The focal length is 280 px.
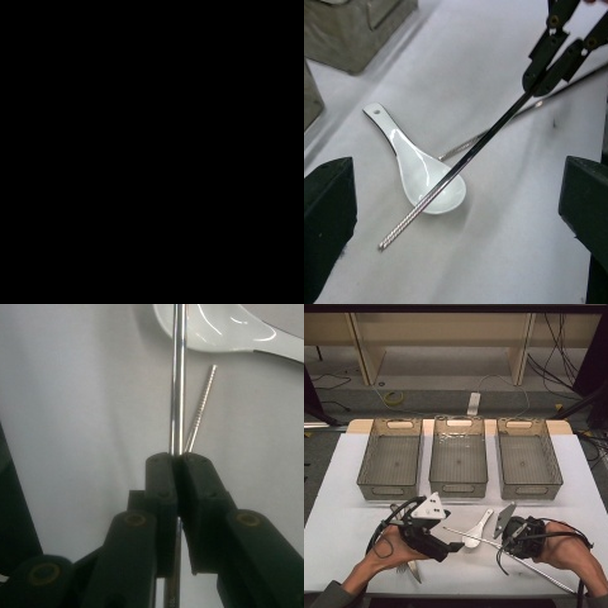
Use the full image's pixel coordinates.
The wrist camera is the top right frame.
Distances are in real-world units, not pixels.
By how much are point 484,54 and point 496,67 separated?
2.5 centimetres

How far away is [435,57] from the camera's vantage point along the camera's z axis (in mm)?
306

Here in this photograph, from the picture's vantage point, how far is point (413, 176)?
21.2 cm

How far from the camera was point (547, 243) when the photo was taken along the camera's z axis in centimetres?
20.7

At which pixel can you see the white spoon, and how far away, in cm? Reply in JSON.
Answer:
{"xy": [422, 171], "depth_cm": 21.5}

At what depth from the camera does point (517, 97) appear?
0.284 m

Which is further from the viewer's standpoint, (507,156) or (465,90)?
(465,90)

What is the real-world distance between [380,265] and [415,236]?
1.23 inches

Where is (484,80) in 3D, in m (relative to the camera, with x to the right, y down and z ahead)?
(0.030, -0.076, 0.293)

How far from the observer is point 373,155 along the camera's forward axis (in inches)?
9.16

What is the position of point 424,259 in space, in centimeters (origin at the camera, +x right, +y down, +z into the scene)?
(-2.2, 7.5, 19.2)

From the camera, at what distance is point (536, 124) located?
0.267 m

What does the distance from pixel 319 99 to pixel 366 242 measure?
0.135 m

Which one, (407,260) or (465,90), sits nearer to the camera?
(407,260)

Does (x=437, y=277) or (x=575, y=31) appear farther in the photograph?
(x=575, y=31)

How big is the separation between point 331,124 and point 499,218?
169 millimetres

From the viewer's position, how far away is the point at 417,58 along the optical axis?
11.91 inches

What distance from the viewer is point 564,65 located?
0.587 ft
